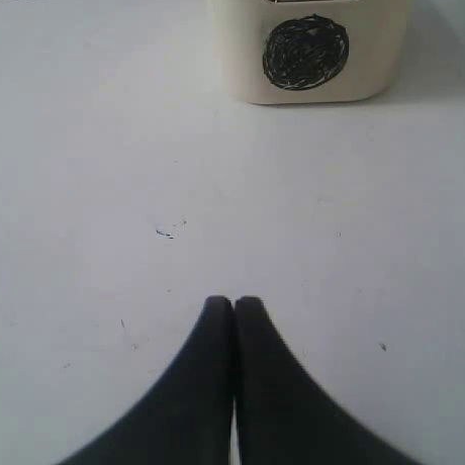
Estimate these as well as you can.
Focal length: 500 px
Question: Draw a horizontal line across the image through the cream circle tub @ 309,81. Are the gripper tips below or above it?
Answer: below

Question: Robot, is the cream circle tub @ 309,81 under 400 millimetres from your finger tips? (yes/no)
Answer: yes

